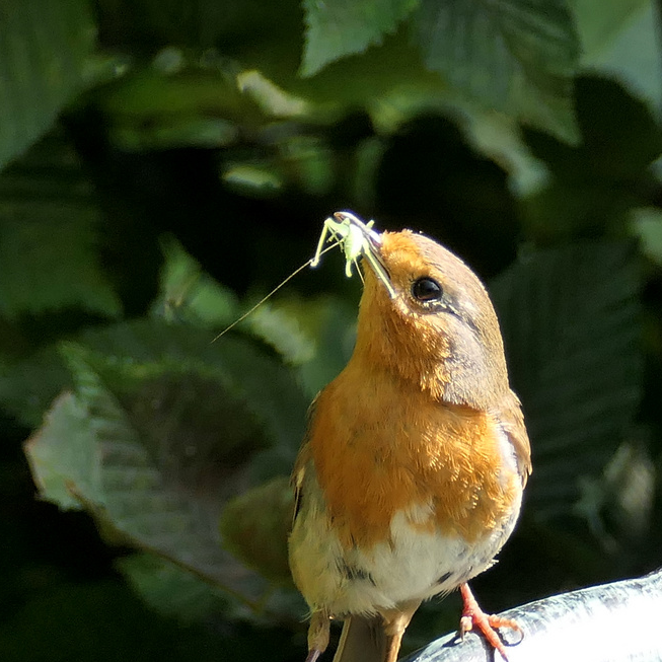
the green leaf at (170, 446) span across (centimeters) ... 6.3
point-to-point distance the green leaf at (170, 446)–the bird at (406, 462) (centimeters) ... 10.1
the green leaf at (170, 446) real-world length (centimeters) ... 9.0
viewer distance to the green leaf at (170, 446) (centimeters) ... 64.7
